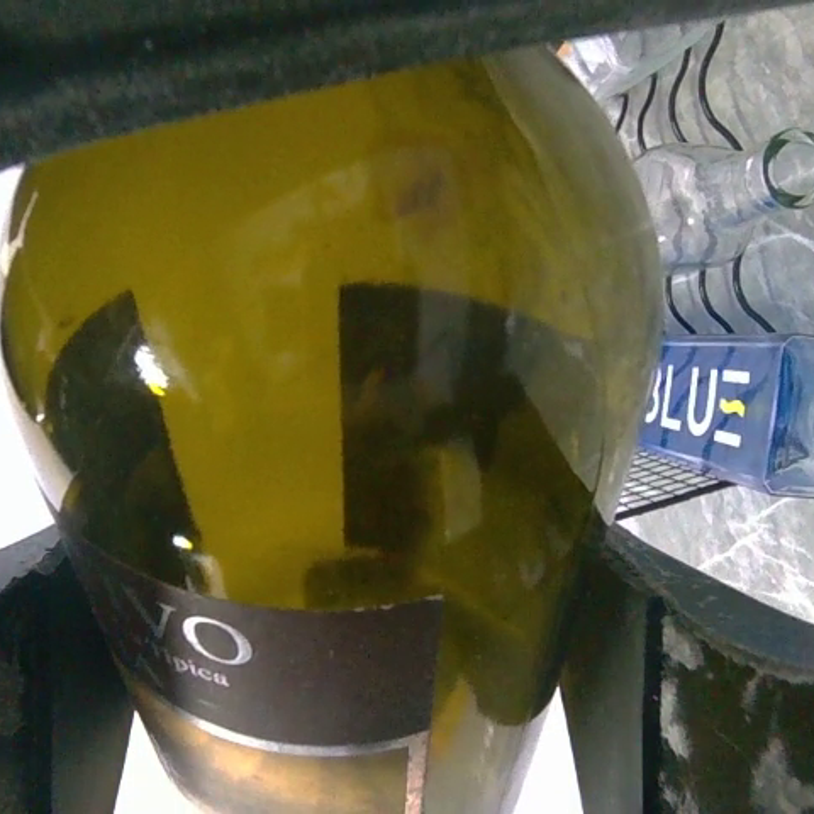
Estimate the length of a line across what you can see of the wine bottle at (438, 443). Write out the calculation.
Real span ≈ 7.0 cm
Endpoints: (60, 527), (645, 398)
Apparent span = √((645 - 60)² + (527 - 398)²) = 599 px
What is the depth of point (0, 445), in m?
0.60
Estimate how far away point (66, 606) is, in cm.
9.5
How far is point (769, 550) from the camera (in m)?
0.43
